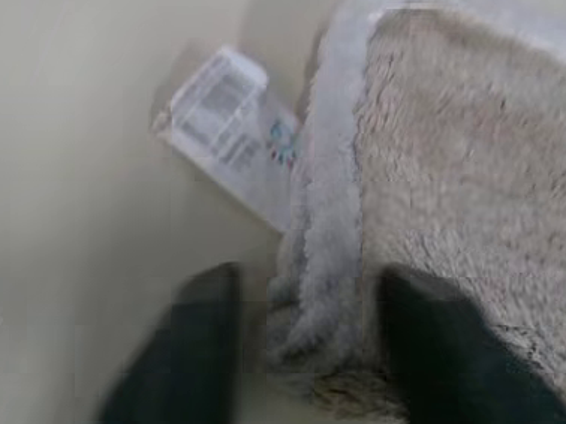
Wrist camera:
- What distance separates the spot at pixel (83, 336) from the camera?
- approx. 92mm
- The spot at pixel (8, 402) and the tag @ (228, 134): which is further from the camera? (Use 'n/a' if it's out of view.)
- the tag @ (228, 134)
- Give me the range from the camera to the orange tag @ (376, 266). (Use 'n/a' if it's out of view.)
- n/a
